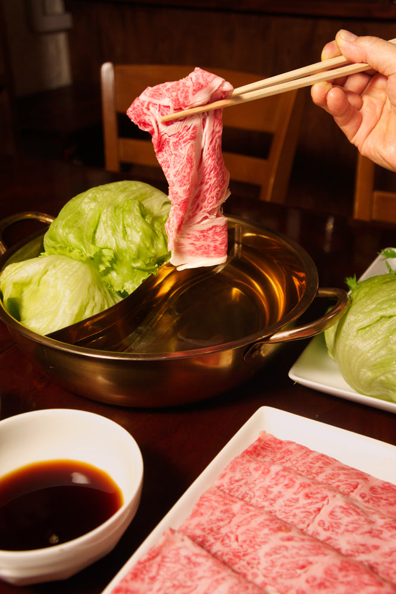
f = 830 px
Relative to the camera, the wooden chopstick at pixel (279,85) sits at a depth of 0.736 m.
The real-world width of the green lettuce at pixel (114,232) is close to 0.115 m.
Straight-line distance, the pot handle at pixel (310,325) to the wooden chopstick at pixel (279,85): 0.220 m.
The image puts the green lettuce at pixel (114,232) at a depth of 0.803 m.
